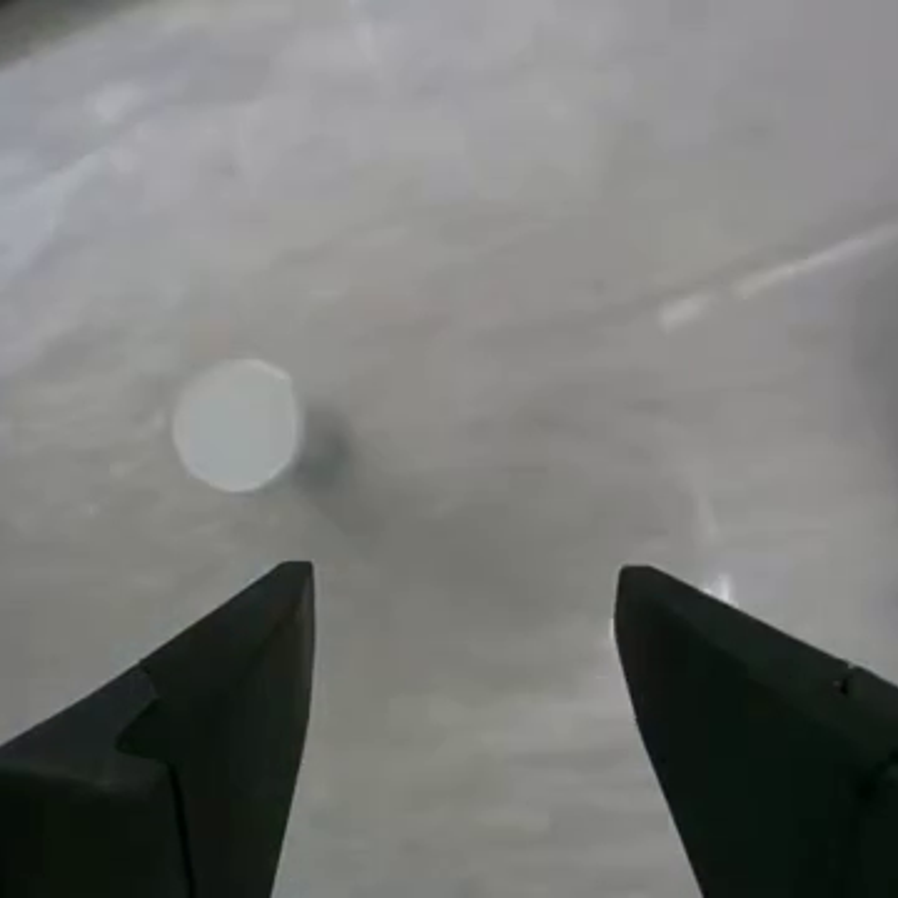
What lateral offset do the fingertips have to make up to be aligned with the white cap located at column 243, row 425? In meters, please. left: 0.04 m
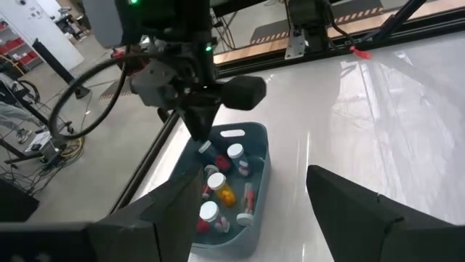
What lateral offset do the fingertips have to make up to be aligned with the medicine bottles located at column 216, row 182? In meters, please. left: 0.04 m
